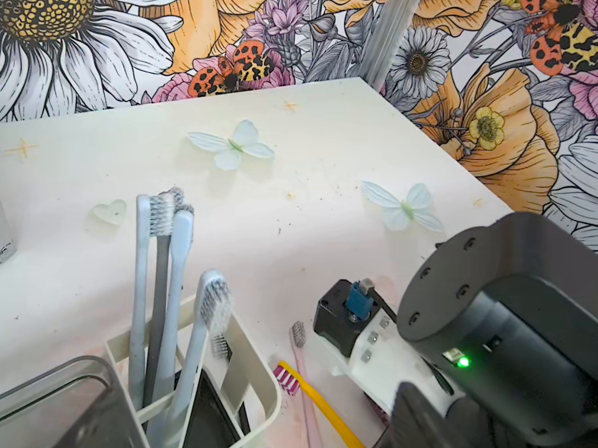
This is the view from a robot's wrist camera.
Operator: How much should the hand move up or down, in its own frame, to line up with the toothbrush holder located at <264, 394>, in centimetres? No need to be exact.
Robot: 11 centimetres down.
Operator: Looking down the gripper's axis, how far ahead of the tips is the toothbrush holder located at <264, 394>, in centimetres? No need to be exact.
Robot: 9 centimetres.
